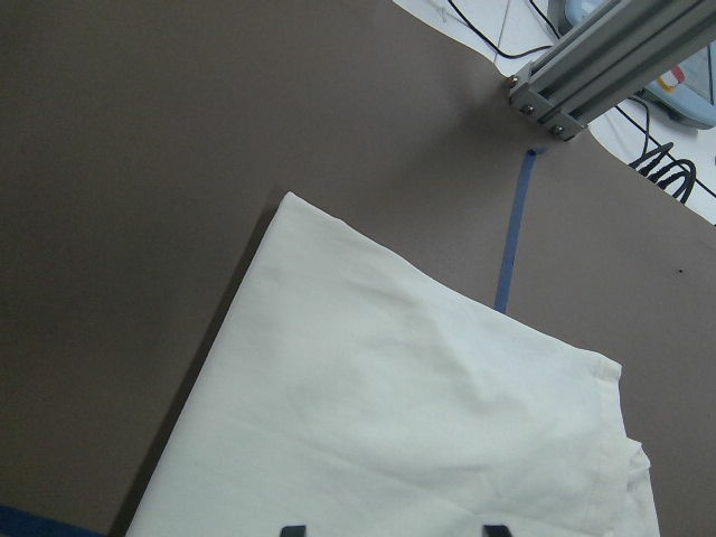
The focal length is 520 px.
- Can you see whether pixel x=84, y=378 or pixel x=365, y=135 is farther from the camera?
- pixel x=365, y=135
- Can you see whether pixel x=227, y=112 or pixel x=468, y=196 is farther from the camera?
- pixel x=468, y=196
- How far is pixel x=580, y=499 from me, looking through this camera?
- 33.8 cm
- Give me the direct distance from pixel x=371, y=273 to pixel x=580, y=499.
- 20.1 cm
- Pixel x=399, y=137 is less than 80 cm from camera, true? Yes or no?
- yes
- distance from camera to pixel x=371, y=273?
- 32.3 cm
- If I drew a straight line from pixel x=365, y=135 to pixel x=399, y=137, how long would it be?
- 2.8 cm
